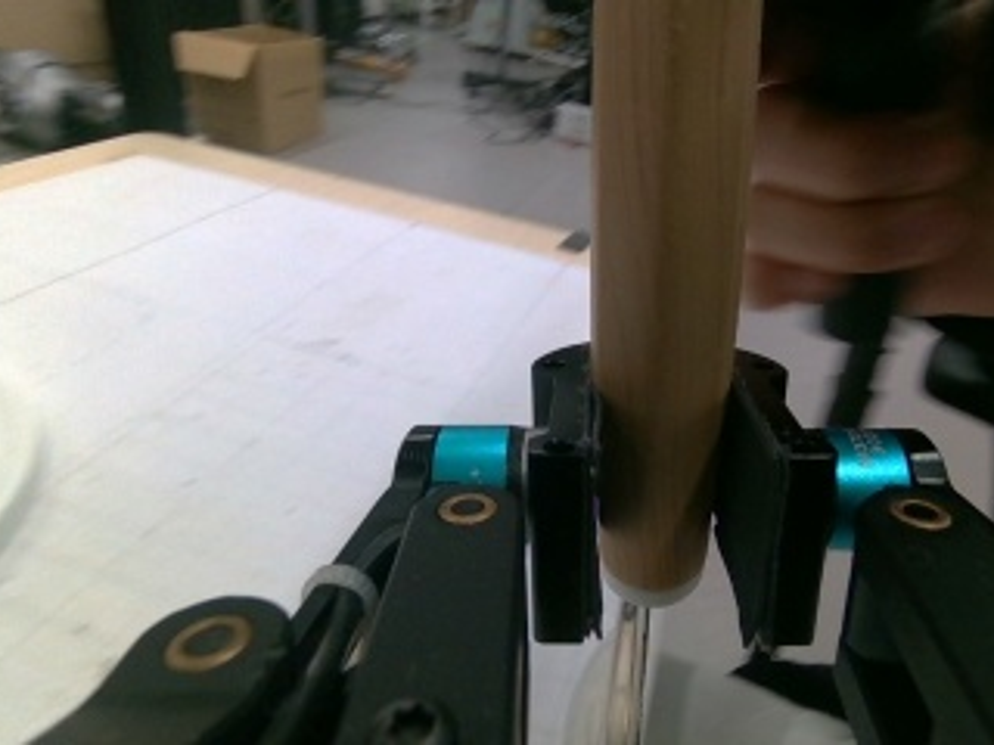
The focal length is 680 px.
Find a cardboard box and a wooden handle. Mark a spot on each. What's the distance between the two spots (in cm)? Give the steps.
Cardboard box: at (250, 69), depth ~ 223.4 cm
Wooden handle: at (675, 45), depth ~ 7.0 cm
Offset across the image ~ 149.7 cm
Depth offset = 223.4 - 7.0 = 216.4 cm
Distance = sqrt(offset across the image**2 + depth offset**2) = sqrt(149.7**2 + 216.4**2) = 263.1 cm
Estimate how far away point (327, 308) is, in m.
0.409
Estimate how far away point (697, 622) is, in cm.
26.3
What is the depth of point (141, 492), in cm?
26.9
